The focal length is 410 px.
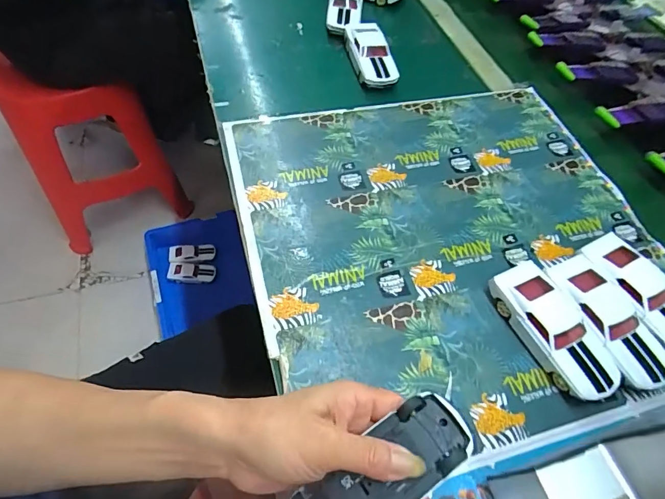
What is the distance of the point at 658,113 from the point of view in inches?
22.35

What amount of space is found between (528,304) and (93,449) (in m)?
0.363

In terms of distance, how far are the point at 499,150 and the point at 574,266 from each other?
7.64 inches

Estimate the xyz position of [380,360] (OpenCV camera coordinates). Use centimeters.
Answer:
(4.3, 9.9, 36.3)

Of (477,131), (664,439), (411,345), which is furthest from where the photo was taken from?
(477,131)

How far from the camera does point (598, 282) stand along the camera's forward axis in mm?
389

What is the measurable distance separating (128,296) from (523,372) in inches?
44.92

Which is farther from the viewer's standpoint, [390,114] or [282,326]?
[390,114]

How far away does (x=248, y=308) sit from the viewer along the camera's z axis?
661 millimetres

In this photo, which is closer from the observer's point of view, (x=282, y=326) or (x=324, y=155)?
(x=282, y=326)

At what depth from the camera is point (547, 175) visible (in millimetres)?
508

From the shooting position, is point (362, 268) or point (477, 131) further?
point (477, 131)

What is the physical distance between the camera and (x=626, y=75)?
60.6 cm

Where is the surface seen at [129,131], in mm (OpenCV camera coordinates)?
(-518, -302, 1040)

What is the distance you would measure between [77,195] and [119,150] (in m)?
0.583

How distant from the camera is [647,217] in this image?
532 millimetres

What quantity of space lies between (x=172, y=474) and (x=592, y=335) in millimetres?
362

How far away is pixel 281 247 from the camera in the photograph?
423 mm

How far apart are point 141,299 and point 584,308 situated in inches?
45.69

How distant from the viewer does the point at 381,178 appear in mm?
484

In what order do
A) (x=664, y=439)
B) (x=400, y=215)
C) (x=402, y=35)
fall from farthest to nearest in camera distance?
(x=402, y=35)
(x=400, y=215)
(x=664, y=439)

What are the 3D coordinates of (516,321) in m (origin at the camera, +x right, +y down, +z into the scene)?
(0.174, 0.068, 0.385)

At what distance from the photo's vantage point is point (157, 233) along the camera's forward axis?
1240 mm
